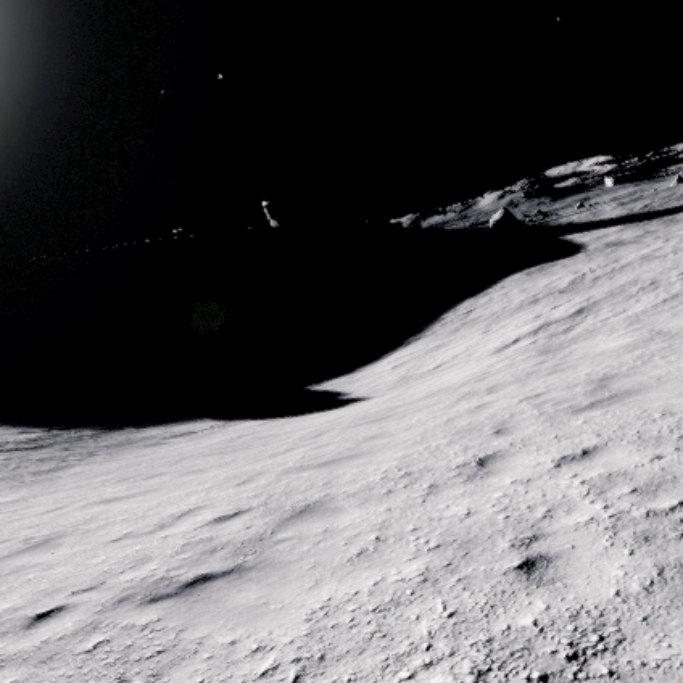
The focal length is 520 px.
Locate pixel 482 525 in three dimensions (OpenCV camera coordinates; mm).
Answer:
(1134, 1521, 4112)

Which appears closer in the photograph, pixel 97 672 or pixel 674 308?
pixel 97 672

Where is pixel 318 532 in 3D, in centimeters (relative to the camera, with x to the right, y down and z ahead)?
(-25, 197, 505)

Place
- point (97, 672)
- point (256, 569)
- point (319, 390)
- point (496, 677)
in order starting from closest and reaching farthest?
1. point (496, 677)
2. point (97, 672)
3. point (256, 569)
4. point (319, 390)

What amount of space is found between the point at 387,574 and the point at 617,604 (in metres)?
1.54

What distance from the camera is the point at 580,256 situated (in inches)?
1731

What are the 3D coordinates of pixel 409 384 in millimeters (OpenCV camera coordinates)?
(2516, 1746, 19480)

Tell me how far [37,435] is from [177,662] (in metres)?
24.9

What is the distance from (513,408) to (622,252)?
33.6 m

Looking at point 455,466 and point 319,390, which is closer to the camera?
point 455,466

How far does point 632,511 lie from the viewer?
3.67 m

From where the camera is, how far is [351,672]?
8.48ft

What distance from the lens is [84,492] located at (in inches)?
428

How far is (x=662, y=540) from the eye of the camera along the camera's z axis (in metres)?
3.18

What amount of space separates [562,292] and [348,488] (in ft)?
85.4

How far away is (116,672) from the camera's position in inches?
122

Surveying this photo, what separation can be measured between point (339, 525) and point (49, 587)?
3131 millimetres

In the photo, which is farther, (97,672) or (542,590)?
(97,672)

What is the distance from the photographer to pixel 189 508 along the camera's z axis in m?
7.27

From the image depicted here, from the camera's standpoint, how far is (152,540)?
595cm

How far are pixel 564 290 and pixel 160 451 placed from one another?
913 inches

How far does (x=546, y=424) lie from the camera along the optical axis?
6.97 meters

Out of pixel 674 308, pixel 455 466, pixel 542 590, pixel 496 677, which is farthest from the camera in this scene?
pixel 674 308
